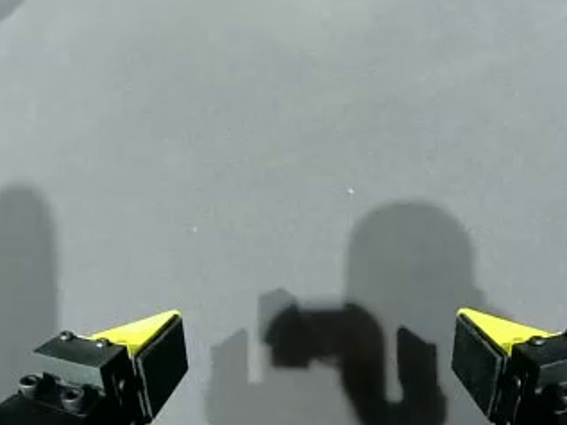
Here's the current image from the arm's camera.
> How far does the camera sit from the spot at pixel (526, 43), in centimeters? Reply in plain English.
The spot at pixel (526, 43) appears at a camera distance of 22.3 cm.
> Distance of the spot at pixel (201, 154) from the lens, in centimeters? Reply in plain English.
Relative to the camera, the spot at pixel (201, 154) sits at a depth of 24.7 cm.
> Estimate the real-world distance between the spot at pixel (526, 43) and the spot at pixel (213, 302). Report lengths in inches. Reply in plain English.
The Euclidean distance from the spot at pixel (526, 43) to the spot at pixel (213, 302) measures 11.4 in.
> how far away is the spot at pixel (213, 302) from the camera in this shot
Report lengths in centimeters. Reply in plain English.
The distance from the camera to the spot at pixel (213, 302) is 22.2 cm.
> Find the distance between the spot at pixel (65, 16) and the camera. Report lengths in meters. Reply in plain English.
The estimated depth of the spot at pixel (65, 16) from the camera is 0.319 m.
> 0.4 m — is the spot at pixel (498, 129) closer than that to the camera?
Yes
